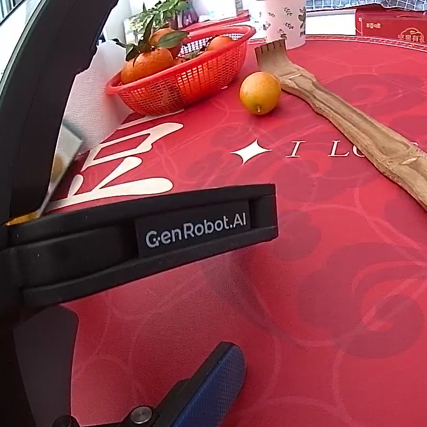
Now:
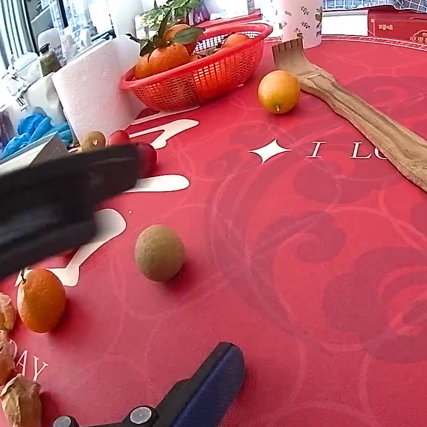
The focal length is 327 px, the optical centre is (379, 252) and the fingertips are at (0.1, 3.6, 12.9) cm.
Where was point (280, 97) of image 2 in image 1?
[260, 98]
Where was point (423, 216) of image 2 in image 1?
[398, 212]
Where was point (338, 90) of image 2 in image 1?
[319, 90]
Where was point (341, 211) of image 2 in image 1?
[316, 209]
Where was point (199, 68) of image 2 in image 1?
[183, 72]
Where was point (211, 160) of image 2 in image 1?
[194, 162]
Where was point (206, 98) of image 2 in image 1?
[190, 101]
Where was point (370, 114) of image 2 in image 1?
[348, 112]
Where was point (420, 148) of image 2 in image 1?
[397, 145]
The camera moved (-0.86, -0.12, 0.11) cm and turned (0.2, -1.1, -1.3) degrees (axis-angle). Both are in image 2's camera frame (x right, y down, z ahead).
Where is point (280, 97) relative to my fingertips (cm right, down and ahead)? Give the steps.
Same point in image 1: (260, 98)
Lens distortion: too large to triangulate
Depth by eye ≈ 21.2 cm
Right of the camera ≈ -7.2 cm
Down from the camera ≈ -11.4 cm
Offset = (right, down, depth) − fingertips = (-7.2, -11.4, 21.2) − (0.1, 3.6, 12.9) = (-7.3, -15.0, 8.3) cm
Between the fingers? no
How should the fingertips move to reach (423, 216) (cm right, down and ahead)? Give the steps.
Same point in image 1: (398, 212)
Lens distortion: small
With the camera's turn undone = (398, 212) rotated by (-0.2, 1.1, 1.3) degrees = (405, 214)
Parallax in x = 405 − 423 = -18 px
Pixels from centre = 405 − 379 = 26 px
Depth = (focal length × move right − pixels from centre × move ahead) ÷ parallax = (327 × (-0.86) − 26 × 0.11) ÷ (-18) = (-281.22 − 2.86) ÷ (-18) = -284.08 ÷ (-18) = 15.8 cm
Right of the camera = (x − centre x) × depth ÷ focal length = (423 − 379) × 15.8 ÷ 327 = 2.1 cm
Down from the camera = (y − centre y) × depth ÷ focal length = (216 − 252) × 15.8 ÷ 327 = -1.7 cm
Offset = (right, down, depth) − fingertips = (2.1, -1.7, 15.8) − (0.1, 3.6, 12.9) = (2.0, -5.3, 2.9) cm
Between the fingers? no
